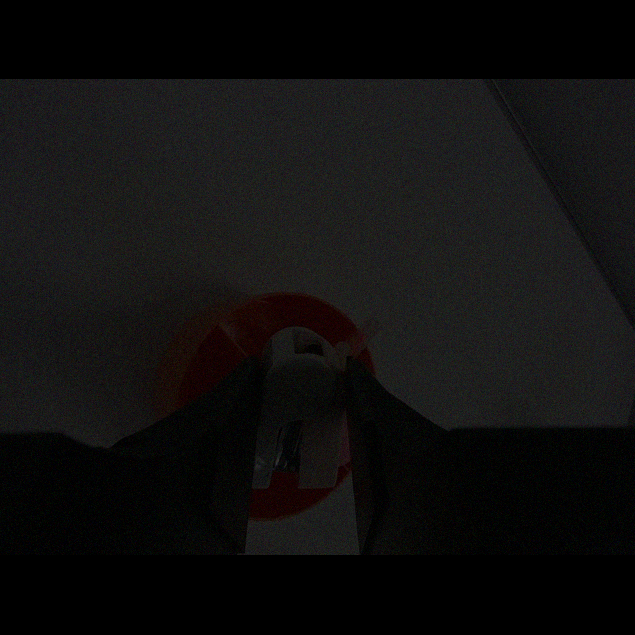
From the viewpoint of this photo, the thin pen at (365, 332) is 272 millimetres away.
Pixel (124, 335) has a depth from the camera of 282 millimetres.
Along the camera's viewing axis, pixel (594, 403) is 707 millimetres out.
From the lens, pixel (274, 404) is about 139 millimetres away.
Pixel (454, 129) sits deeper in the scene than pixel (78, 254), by 226 millimetres.
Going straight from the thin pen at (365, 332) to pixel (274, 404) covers 143 millimetres.
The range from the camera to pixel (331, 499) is 382 millimetres.
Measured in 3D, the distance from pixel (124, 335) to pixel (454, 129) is 454 millimetres.
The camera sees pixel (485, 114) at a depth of 530 millimetres.
